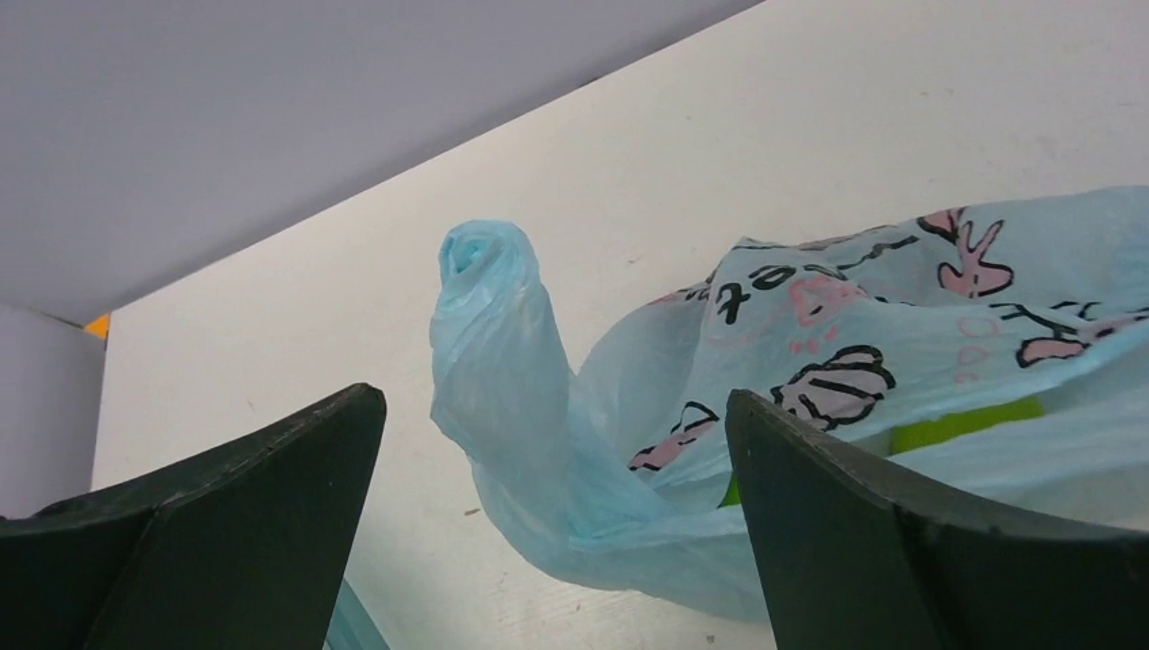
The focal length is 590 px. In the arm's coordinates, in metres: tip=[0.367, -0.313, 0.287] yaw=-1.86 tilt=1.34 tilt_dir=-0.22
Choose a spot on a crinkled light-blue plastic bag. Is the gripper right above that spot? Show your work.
Crinkled light-blue plastic bag: pixel (955, 312)
Going straight down, the gripper lands at: (621, 468)
Offset right in the picture ~ 0.127 m
Offset up in the picture ~ 0.052 m
Picture right, in the arm's axes = (cos(yaw), sin(yaw)) = (cos(-1.86), sin(-1.86)) = (-0.285, -0.958)
Picture up, in the arm's axes = (-sin(yaw), cos(yaw)) = (0.958, -0.285)
Move = offset right * picture right + offset up * picture up = 0.127 * (-0.285, -0.958) + 0.052 * (0.958, -0.285) = (0.014, -0.136) m
New position = tip + move = (0.367, -0.313) + (0.014, -0.136) = (0.381, -0.449) m
Distance to move = sqrt(0.014**2 + (-0.136)**2) = 0.137 m
Lined up (within 0.02 m)? 0.137 >= 0.02, so no
